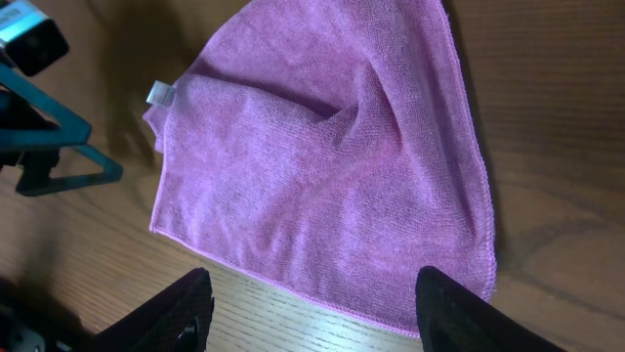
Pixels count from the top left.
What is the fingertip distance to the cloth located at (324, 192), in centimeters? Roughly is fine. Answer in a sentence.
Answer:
Measured from the fingertips, the cloth located at (324, 192) is 14 centimeters away.
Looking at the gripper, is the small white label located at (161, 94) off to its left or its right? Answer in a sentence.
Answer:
To line up with the small white label located at (161, 94), the gripper must shift left.
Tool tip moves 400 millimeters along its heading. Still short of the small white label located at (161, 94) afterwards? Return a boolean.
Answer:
False
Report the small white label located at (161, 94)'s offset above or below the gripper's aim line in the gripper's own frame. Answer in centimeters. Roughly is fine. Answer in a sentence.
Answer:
The up/down move of the end effector in its own frame that lines it up with the small white label located at (161, 94) is 2 centimeters up.
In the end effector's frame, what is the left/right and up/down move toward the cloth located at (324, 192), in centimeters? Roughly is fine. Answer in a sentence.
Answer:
The sideways and vertical offset from the gripper's axis to the cloth located at (324, 192) is 1 centimeter right and 4 centimeters down.
